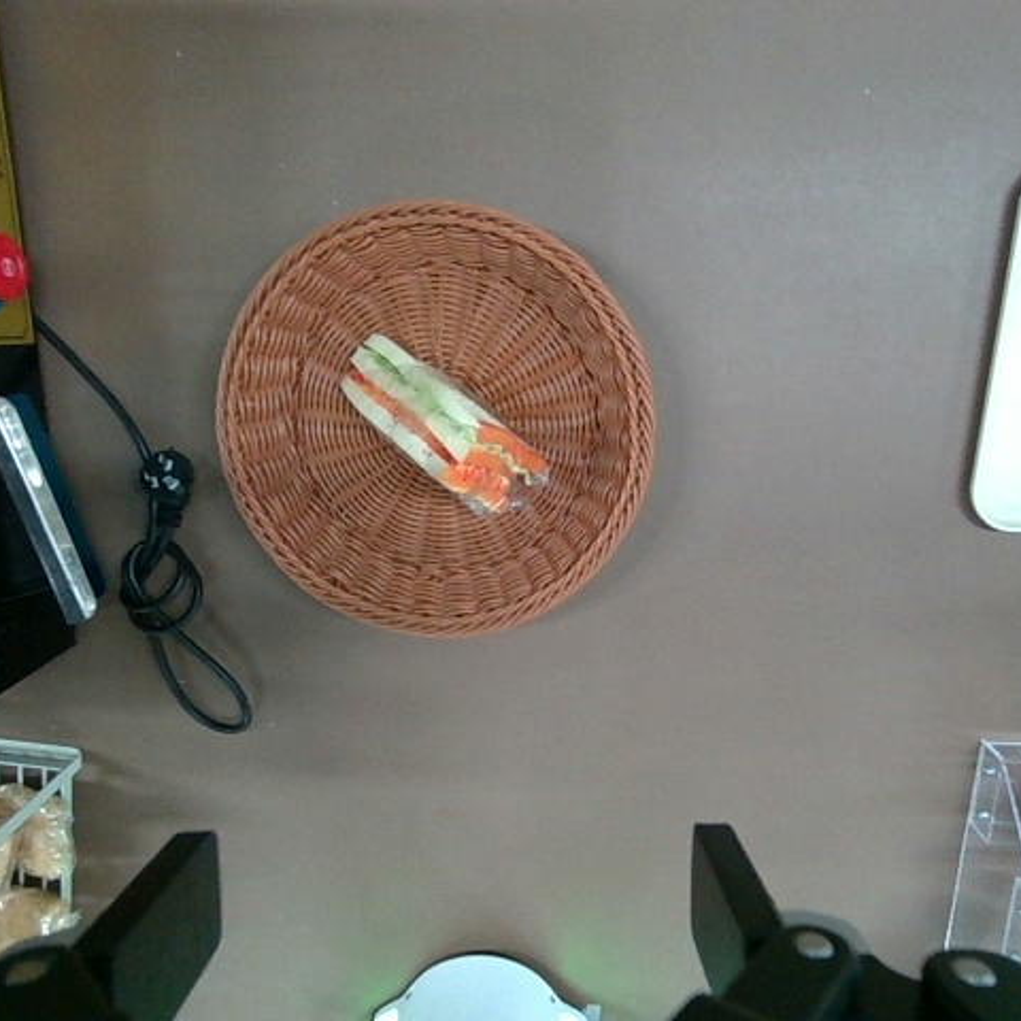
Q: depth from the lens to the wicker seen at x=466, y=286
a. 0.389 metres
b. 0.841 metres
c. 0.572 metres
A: c
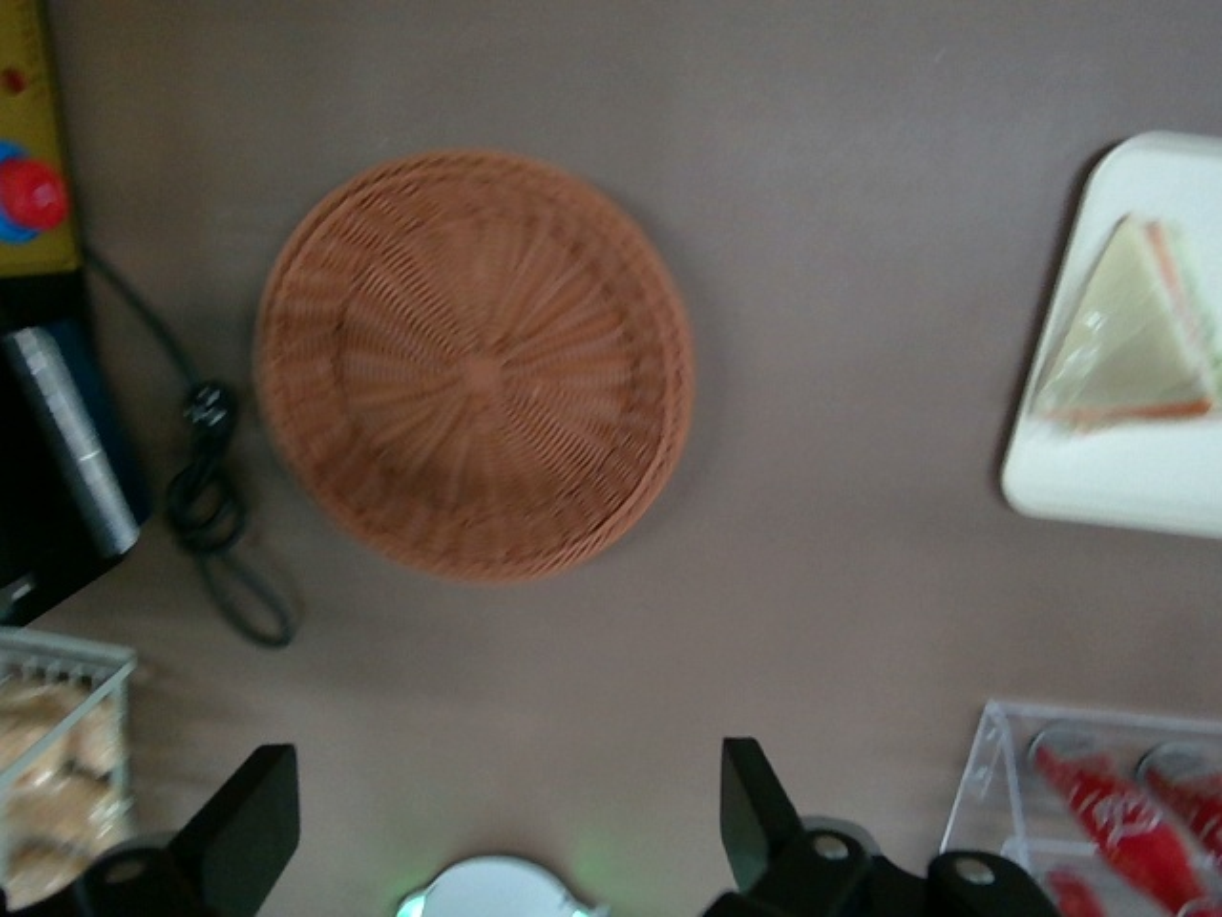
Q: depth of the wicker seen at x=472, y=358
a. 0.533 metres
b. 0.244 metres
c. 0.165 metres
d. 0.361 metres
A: a
